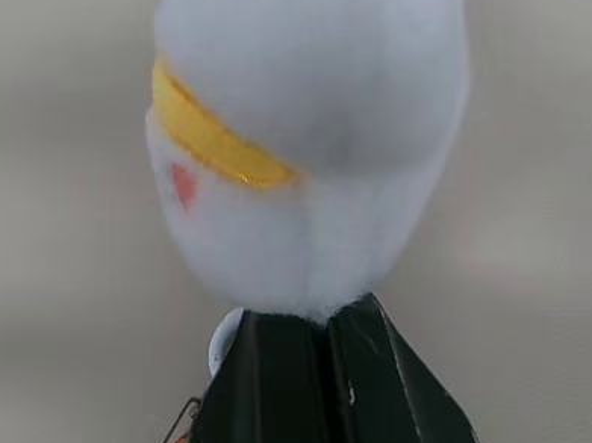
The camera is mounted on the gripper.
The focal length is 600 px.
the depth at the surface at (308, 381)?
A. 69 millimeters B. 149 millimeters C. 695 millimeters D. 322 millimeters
A.
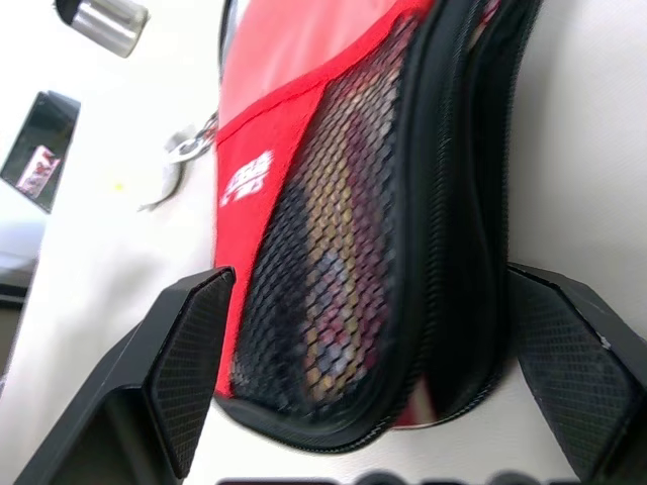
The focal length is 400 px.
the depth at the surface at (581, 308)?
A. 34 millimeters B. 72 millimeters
B.
